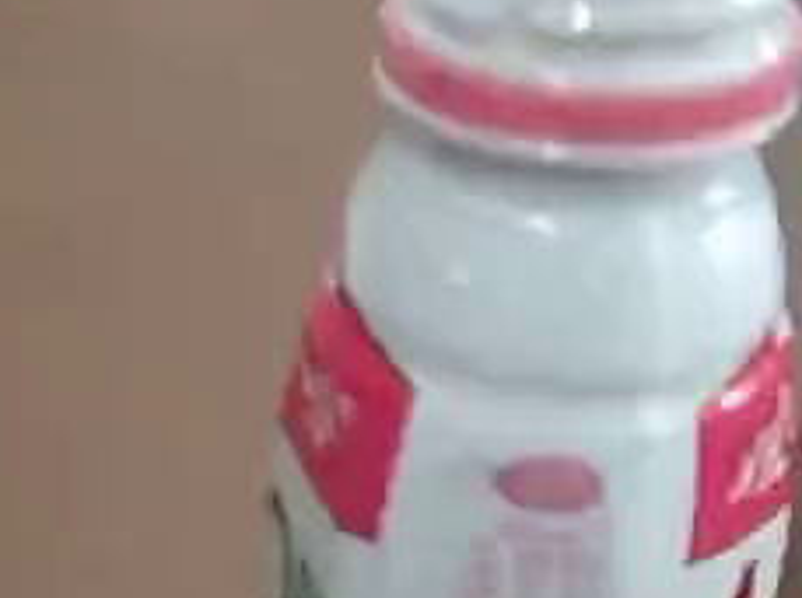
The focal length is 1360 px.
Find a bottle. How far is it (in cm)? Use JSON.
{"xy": [530, 543], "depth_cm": 14.4}
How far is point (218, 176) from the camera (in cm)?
50.1
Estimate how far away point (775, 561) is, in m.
0.166
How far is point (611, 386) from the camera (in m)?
0.136
